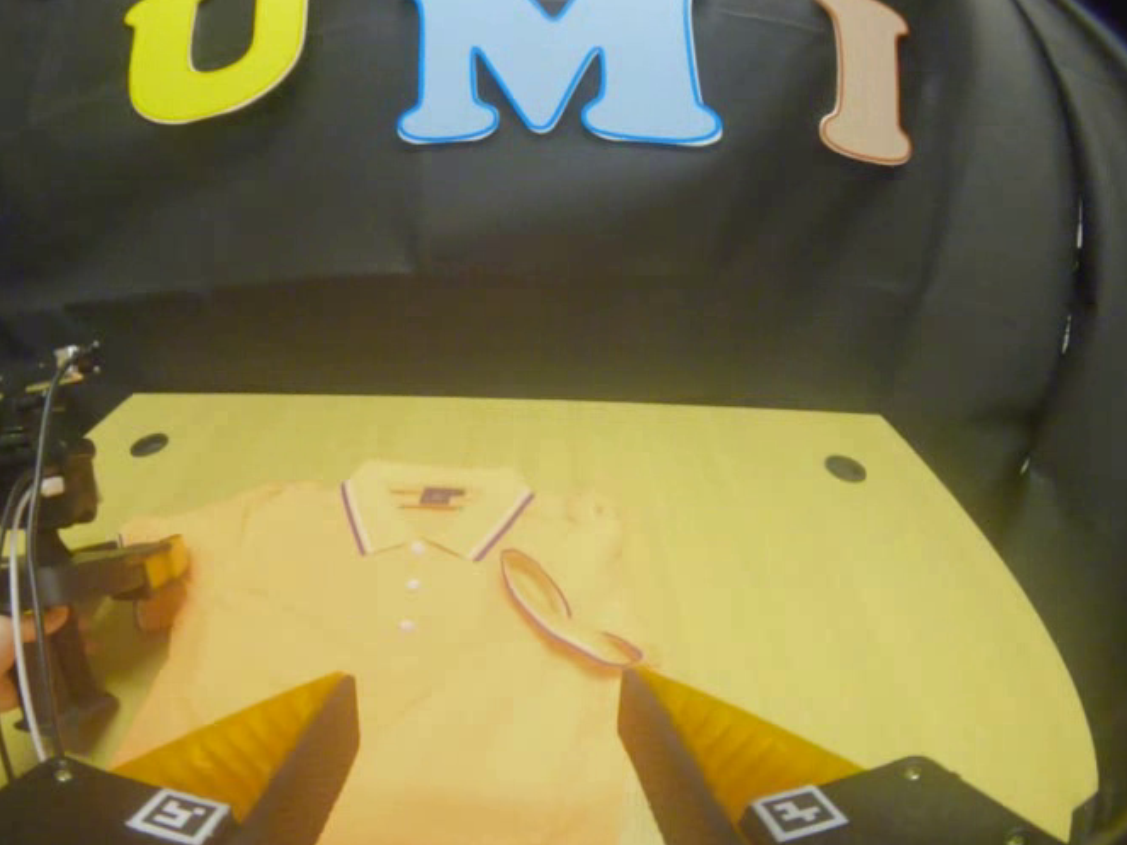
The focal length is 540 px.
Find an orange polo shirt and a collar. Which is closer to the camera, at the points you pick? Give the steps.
Orange polo shirt: pixel (459, 759), depth ~ 27.7 cm
Collar: pixel (466, 521), depth ~ 46.0 cm
Comparison: 27.7 < 46.0
Answer: orange polo shirt
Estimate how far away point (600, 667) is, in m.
0.332
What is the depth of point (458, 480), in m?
0.508
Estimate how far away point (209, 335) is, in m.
0.638
